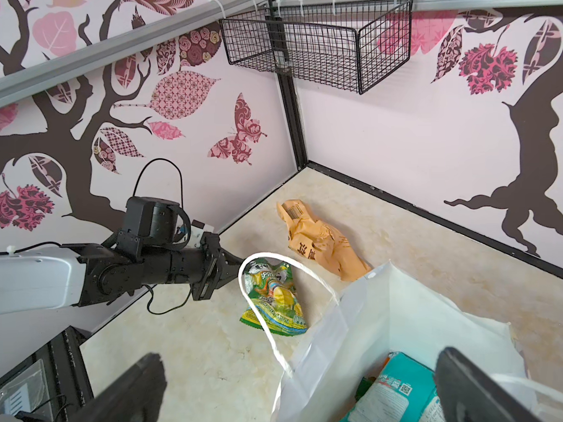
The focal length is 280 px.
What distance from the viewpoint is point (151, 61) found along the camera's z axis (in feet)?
1.912

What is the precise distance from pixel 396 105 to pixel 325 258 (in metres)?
0.357

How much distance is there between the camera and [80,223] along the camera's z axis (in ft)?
2.012

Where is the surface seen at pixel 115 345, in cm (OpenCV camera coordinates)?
(-33.5, 25.6, 60.6)

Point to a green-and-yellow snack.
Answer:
(276,301)

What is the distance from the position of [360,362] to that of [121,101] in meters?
0.609

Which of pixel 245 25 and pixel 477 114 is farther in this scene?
pixel 245 25

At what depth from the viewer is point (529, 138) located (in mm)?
451

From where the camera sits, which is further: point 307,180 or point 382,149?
point 307,180

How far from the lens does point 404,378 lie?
35.2cm

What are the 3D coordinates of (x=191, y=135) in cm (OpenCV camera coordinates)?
(-21.5, -17.2, 69.3)

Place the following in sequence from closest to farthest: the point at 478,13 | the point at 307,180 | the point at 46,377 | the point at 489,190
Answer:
the point at 478,13
the point at 489,190
the point at 46,377
the point at 307,180

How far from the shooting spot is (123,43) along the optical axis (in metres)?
0.525

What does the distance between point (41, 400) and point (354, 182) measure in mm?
805

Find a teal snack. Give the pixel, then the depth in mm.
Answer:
(387, 404), 330 mm

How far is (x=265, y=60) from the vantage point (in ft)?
2.338

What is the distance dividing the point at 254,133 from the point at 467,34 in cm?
53.6

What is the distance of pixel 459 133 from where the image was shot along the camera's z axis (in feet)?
1.745

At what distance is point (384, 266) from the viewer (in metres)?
0.283
